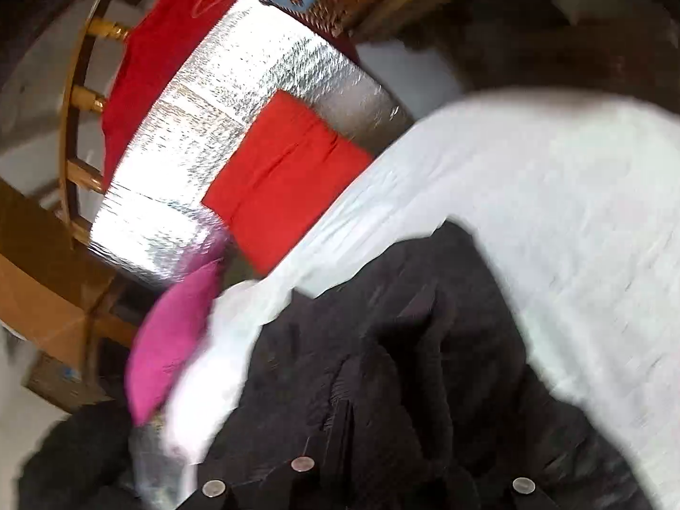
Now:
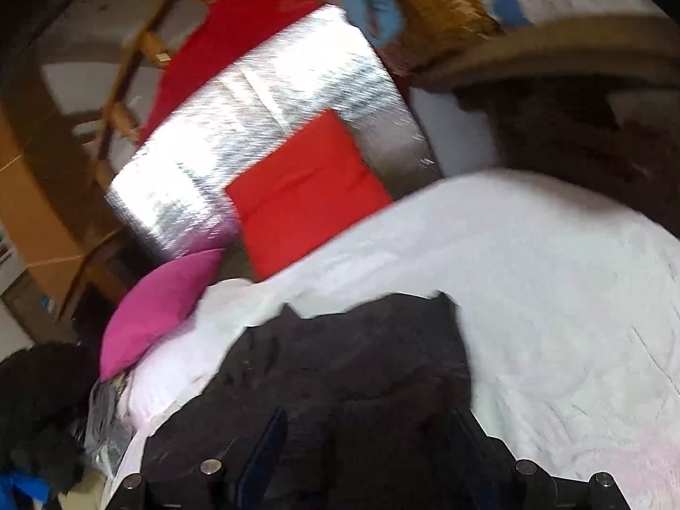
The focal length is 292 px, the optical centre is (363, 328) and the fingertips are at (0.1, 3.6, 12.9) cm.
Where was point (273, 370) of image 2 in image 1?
[300, 358]
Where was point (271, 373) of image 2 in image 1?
[299, 362]
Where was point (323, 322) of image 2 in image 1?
[336, 293]
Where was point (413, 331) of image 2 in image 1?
[433, 270]
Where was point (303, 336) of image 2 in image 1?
[319, 314]
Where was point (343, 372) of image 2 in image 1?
[371, 333]
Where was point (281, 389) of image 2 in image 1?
[314, 373]
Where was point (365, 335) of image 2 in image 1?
[384, 290]
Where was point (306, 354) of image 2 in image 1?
[328, 330]
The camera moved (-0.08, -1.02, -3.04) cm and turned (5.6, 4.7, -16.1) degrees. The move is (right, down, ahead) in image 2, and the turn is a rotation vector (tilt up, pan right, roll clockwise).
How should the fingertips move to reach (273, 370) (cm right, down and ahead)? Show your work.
Same point in image 1: (300, 358)
Lens distortion: too large to triangulate
Depth: about 36.4 cm
Right of the camera: about -11.6 cm
Down from the camera: about 5.5 cm
From the fingertips = (right, down, depth) - fingertips = (-11.6, 5.5, 36.4) - (0.1, 3.6, 12.9) = (-11.7, 1.9, 23.5) cm
Is that point where the fingertips would close? no
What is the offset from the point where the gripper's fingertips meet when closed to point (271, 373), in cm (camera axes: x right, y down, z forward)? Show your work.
Same point in image 1: (299, 362)
Lens distortion: too large to triangulate
Depth: about 36.0 cm
Right of the camera: about -11.8 cm
Down from the camera: about 5.9 cm
From the fingertips = (right, down, depth) - fingertips = (-11.8, 5.9, 36.0) - (0.1, 3.6, 12.9) = (-11.9, 2.3, 23.1) cm
Is that point where the fingertips would close? no
